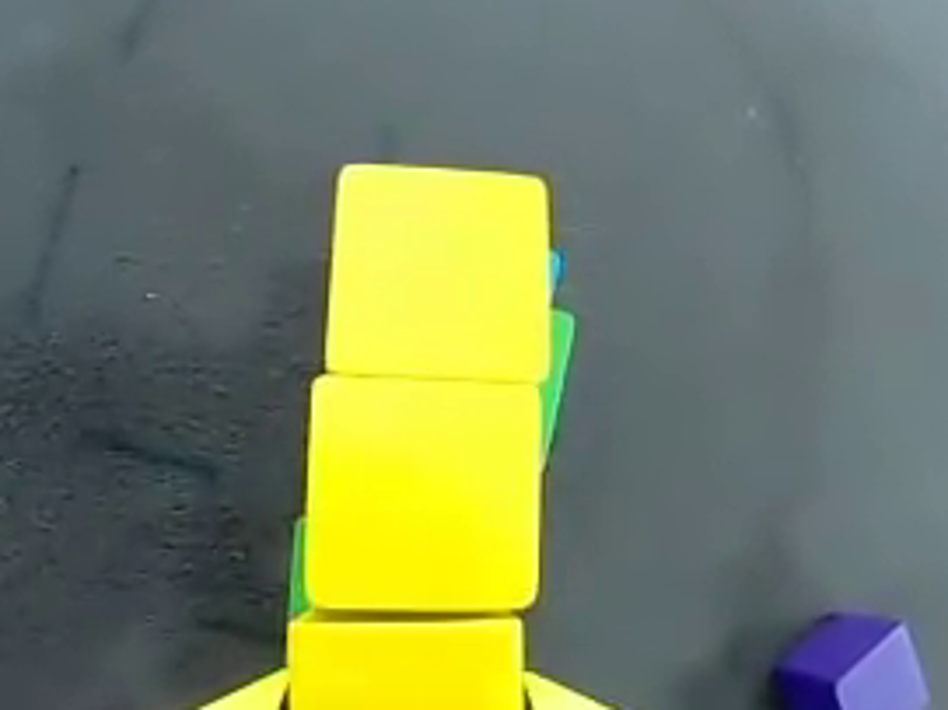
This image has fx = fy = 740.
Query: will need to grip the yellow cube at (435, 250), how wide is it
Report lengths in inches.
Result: To fit around the yellow cube at (435, 250), the fingers should spread 1.2 in.
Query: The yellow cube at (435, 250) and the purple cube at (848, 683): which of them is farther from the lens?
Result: Of the yellow cube at (435, 250) and the purple cube at (848, 683), the one farther from the camera is the purple cube.
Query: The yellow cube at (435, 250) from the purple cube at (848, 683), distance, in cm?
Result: The distance of the yellow cube at (435, 250) from the purple cube at (848, 683) is about 15.9 cm.
